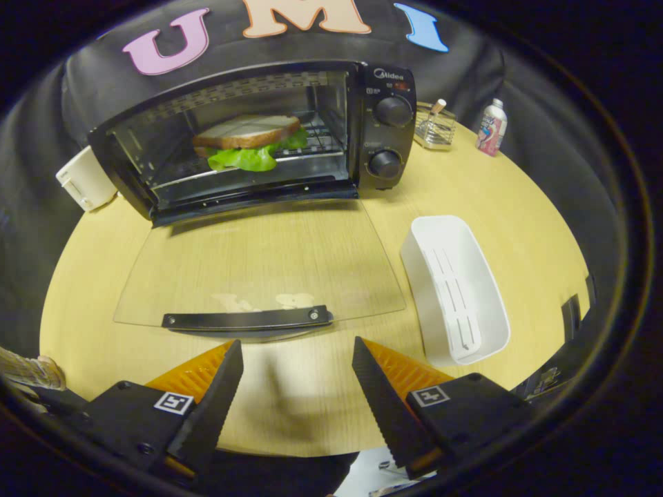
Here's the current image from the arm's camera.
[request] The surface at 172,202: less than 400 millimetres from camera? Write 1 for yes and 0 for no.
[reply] 1
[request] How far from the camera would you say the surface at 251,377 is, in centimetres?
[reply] About 15.8 centimetres
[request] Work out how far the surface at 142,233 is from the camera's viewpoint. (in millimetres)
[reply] About 249 millimetres
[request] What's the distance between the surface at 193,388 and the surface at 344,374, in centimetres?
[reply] About 13.3 centimetres
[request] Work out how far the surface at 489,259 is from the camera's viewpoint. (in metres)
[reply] About 0.244 metres
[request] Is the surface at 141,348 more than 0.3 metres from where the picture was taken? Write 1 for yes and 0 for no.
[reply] 0
